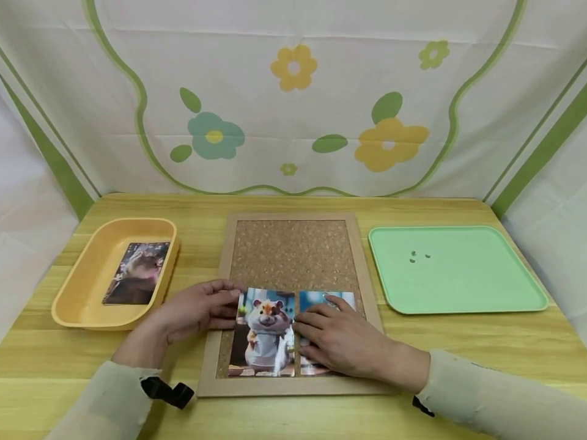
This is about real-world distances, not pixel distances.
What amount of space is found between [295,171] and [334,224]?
6.58 inches

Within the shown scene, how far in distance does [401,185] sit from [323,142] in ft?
0.797

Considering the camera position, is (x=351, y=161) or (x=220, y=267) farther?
(x=351, y=161)

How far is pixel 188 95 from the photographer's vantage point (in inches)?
21.18

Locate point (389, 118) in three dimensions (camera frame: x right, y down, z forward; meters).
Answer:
(0.196, -0.231, 0.583)

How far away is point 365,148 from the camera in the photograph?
2.082 ft

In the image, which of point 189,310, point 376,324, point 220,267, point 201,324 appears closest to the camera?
point 189,310

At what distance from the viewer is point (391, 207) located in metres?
0.726

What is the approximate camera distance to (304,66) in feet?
1.620

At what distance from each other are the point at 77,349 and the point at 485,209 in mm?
928

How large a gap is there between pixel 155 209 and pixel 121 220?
0.351 ft

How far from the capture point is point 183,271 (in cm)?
57.2

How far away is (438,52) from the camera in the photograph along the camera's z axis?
48.6 cm

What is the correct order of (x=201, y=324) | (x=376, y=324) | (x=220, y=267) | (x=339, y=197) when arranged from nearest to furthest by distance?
(x=201, y=324)
(x=376, y=324)
(x=220, y=267)
(x=339, y=197)

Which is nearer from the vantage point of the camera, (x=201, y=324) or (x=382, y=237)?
(x=201, y=324)

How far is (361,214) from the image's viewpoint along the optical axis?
695 millimetres

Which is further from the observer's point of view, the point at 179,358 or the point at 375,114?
the point at 375,114

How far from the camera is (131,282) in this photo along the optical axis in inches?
21.54

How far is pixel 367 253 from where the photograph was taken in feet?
2.019

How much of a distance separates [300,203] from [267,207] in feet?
0.272

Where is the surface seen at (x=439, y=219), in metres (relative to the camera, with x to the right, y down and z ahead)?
(0.359, -0.003, 0.704)

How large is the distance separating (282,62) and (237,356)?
1.794 feet

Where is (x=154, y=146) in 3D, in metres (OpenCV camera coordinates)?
(-0.310, -0.181, 0.624)
